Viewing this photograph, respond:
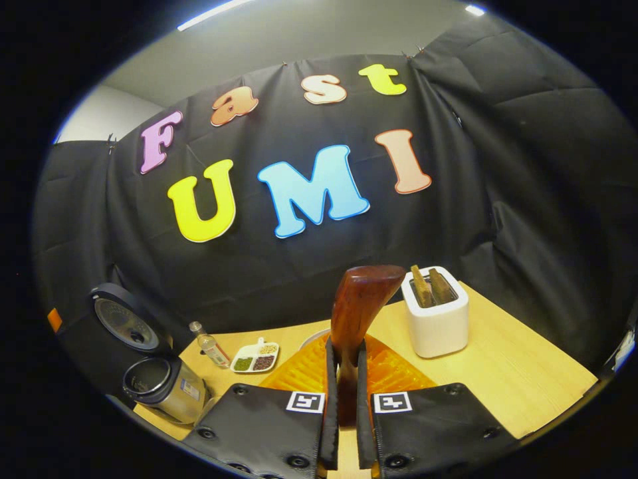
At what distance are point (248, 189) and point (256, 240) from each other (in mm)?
229

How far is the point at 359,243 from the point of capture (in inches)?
31.71

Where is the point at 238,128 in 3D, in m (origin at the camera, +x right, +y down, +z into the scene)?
(-0.372, -0.545, 0.774)

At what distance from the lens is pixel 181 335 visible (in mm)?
824

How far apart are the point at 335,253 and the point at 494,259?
68.6cm

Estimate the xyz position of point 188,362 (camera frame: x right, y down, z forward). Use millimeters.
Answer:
(-526, 522, 569)

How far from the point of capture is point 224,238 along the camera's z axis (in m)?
0.802

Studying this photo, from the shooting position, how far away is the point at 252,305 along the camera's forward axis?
2.704 feet

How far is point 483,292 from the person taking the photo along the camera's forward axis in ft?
2.303

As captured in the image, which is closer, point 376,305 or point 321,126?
point 376,305

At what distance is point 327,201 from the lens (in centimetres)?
79.3

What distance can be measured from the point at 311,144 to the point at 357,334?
83.7 cm

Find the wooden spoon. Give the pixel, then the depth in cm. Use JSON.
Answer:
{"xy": [359, 313], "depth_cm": 9.6}

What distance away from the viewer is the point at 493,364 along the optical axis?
9.63 inches

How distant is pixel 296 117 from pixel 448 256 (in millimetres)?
952

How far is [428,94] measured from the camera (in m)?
0.717

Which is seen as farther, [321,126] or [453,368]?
[321,126]
